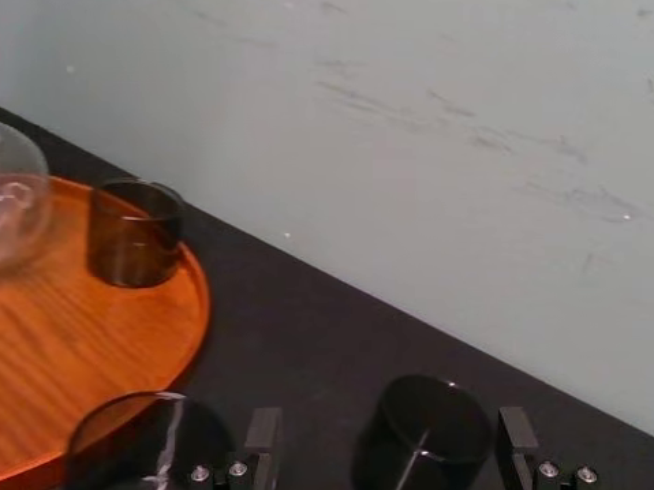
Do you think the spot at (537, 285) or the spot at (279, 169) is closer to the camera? The spot at (537, 285) is in front.
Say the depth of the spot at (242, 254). The spot at (242, 254) sits about 51.2 cm away.
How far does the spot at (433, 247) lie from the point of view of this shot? About 48.1 cm.
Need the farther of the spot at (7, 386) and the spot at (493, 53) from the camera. My answer is the spot at (493, 53).
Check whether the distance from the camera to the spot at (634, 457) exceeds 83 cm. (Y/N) N
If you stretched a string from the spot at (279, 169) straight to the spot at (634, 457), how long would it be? Close to 39.7 cm.
